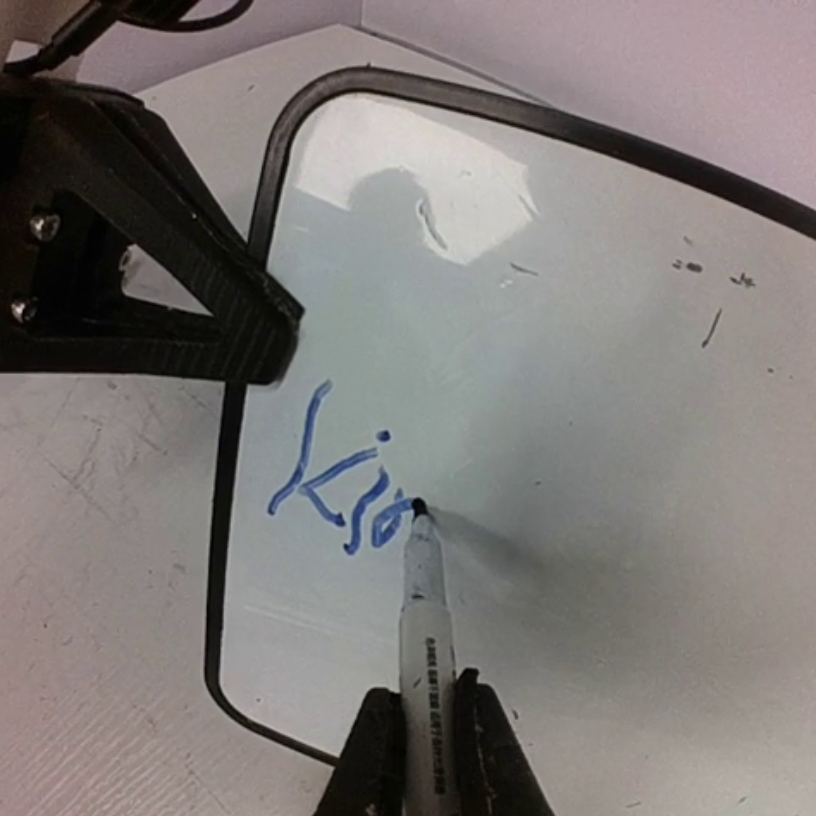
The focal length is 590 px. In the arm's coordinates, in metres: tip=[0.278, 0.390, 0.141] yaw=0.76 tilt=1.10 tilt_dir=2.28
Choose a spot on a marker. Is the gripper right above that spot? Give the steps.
Marker: at (424, 601)
Going straight down, the gripper lands at: (439, 714)
Offset right in the image ≈ -0.003 m
Offset up in the image ≈ 0.020 m
Image right, in the arm's axes = (cos(yaw), sin(yaw)) = (cos(0.76), sin(0.76)) = (0.725, 0.689)
Image up, in the arm's axes = (-sin(yaw), cos(yaw)) = (-0.689, 0.725)
Move = offset right · image right + offset up · image up = -0.003 · (0.725, 0.689) + 0.020 · (-0.689, 0.725) = (-0.016, 0.012) m
Goal = tip + move = (0.278, 0.390) + (-0.016, 0.012) = (0.262, 0.402) m
Length of the move = √((-0.016)² + 0.012²) = 0.02000 m
Lined up (within 0.02 m)? 0.02000 ≥ 0.02, so no
